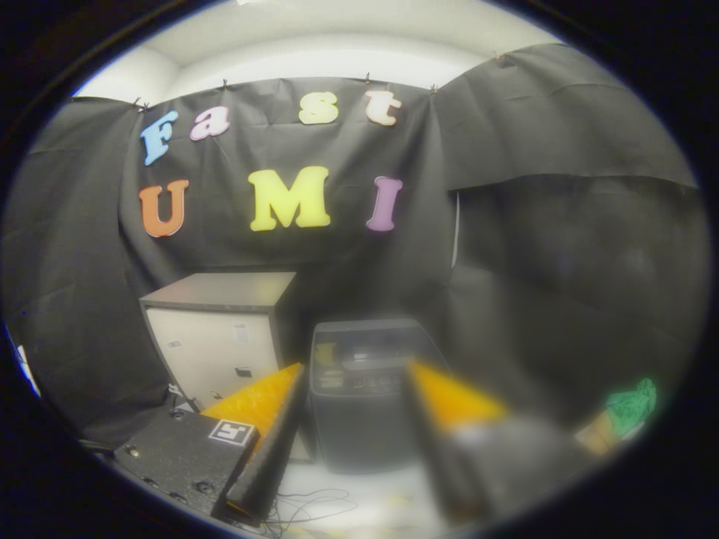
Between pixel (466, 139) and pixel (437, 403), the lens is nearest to pixel (437, 403).
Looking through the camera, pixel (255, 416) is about 7.7 cm away.
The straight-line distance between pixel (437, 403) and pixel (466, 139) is 60.0 cm.
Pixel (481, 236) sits 47.1 cm from the camera.
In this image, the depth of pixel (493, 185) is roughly 45.1 cm.
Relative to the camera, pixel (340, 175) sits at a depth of 45.1 cm.
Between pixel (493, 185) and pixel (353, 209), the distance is 32.6 cm.
